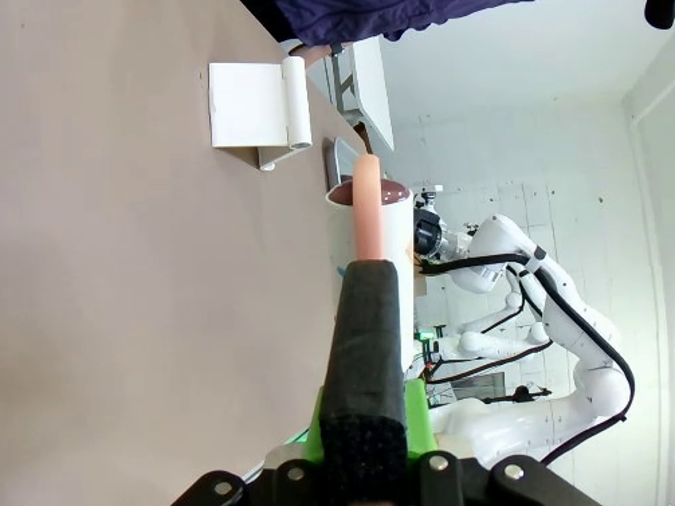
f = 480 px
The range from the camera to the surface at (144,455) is 0.33 meters.
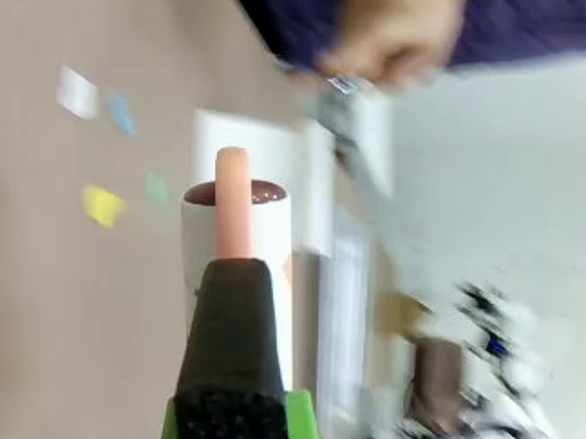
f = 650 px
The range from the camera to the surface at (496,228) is 4.13 meters.
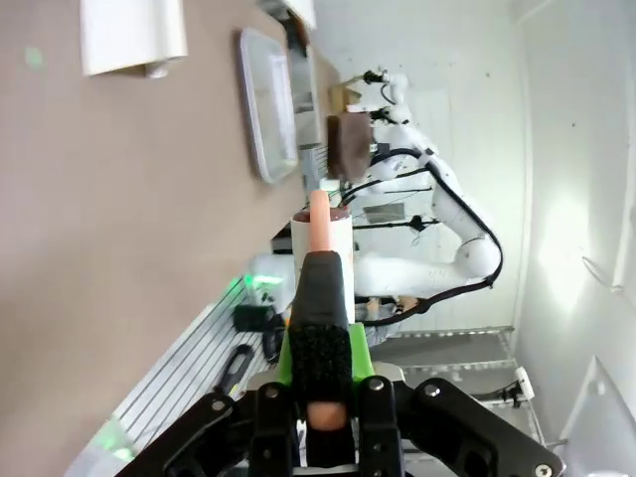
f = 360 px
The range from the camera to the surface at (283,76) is 0.94 meters.
